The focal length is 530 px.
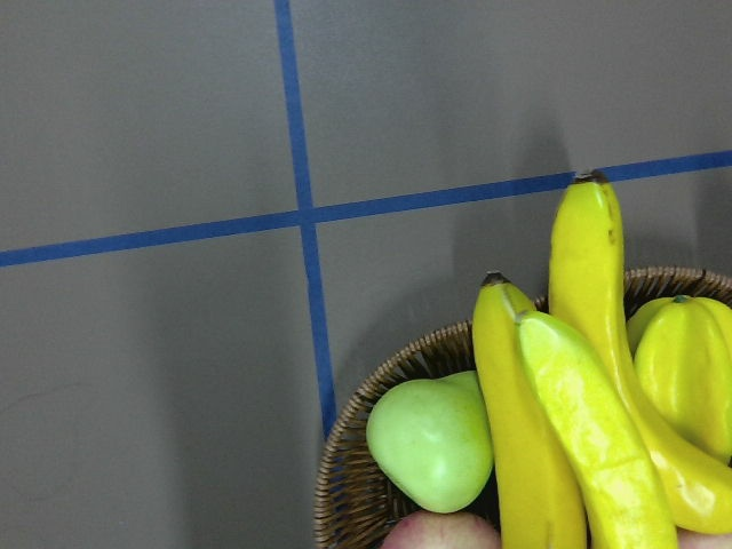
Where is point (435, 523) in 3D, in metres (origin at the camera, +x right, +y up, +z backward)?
(0.037, -0.134, -0.283)

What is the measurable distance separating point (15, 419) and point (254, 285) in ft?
0.607

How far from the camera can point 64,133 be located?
354 mm

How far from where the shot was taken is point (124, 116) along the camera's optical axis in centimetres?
35.3

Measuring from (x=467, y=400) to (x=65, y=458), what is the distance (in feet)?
0.885

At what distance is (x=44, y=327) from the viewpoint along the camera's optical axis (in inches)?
13.89

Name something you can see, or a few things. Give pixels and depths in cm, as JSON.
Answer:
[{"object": "green fruit", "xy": [434, 440], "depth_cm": 26.6}, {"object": "wicker basket", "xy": [356, 399], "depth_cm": 30.4}]

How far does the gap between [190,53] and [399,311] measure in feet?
0.727

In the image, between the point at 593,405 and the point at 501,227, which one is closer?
the point at 593,405

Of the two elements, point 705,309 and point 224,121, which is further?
point 224,121

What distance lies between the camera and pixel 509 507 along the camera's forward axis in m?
0.258

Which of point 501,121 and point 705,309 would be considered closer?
point 705,309

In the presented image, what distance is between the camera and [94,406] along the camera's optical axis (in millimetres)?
351

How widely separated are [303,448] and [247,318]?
93 millimetres

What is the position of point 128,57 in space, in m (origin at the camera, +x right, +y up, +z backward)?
(-0.159, 0.144, -0.353)

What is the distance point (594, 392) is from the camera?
0.755 feet

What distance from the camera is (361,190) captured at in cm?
34.8

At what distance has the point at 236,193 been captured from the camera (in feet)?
1.149
